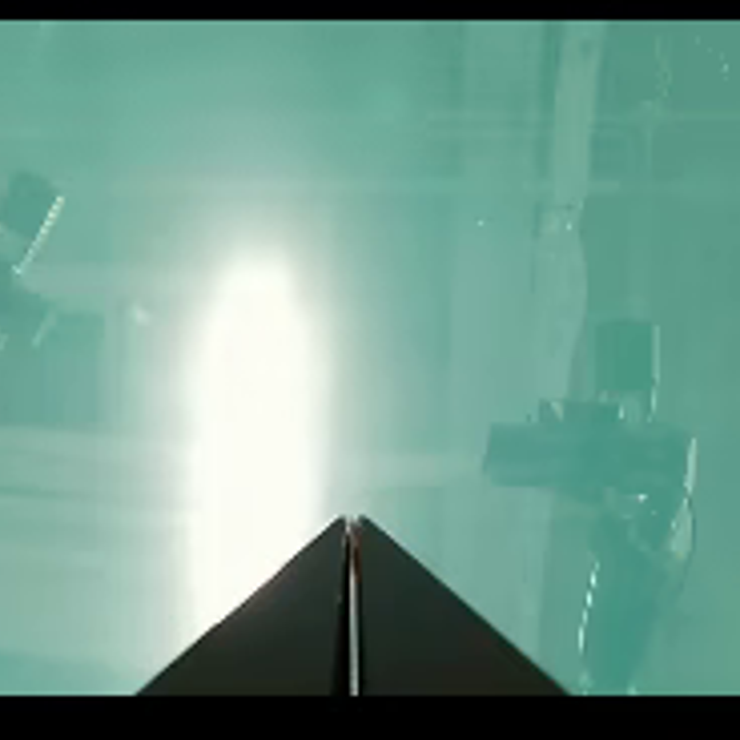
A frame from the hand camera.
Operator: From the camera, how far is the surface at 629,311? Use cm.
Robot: 36.0cm
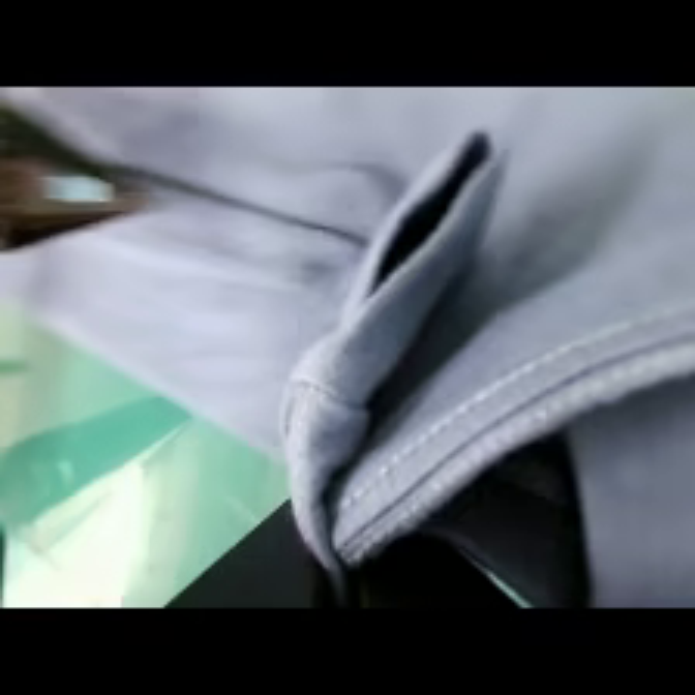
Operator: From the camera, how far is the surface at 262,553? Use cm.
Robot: 12.1cm
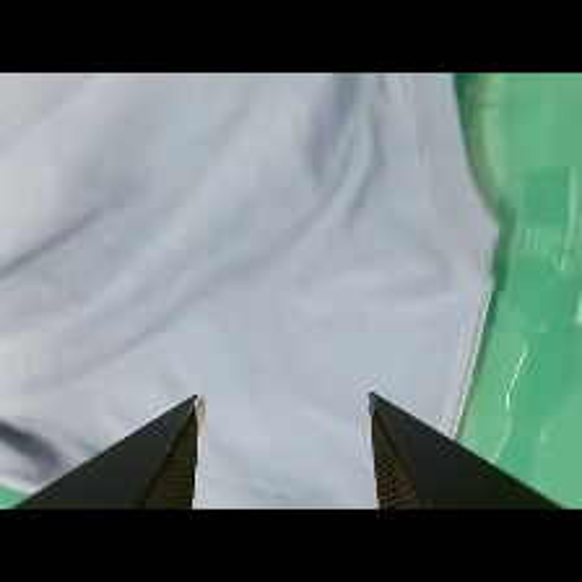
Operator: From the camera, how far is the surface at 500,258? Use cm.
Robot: 30.1cm
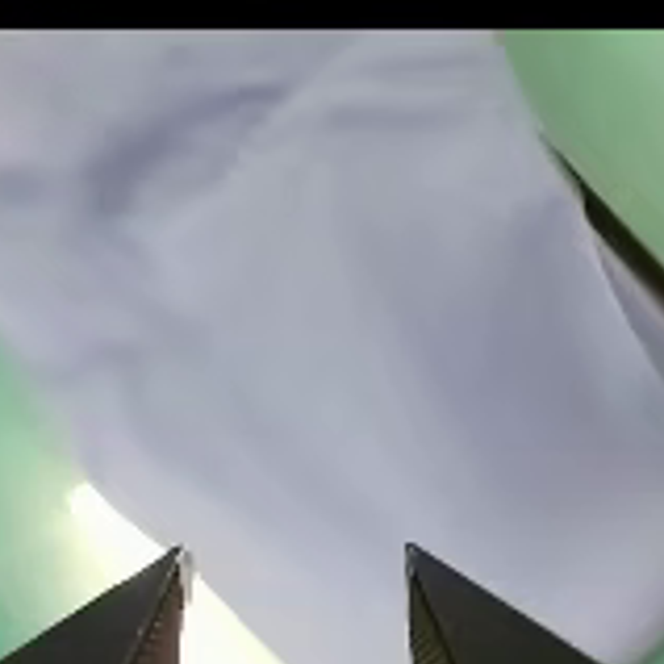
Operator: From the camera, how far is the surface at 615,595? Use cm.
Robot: 40.5cm
